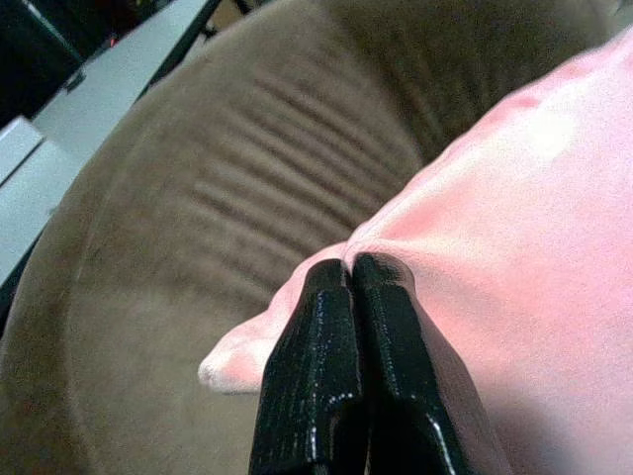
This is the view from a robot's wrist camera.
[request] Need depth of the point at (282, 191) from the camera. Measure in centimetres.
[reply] around 49.1 cm
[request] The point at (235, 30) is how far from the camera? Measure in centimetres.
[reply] around 56.1 cm
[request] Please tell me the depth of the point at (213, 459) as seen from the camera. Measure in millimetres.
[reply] around 275 mm
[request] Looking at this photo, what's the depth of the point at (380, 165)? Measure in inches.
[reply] around 22.3 in
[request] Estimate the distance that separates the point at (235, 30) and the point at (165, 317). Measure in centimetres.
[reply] around 40.9 cm
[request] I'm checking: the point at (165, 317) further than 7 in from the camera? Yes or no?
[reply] yes
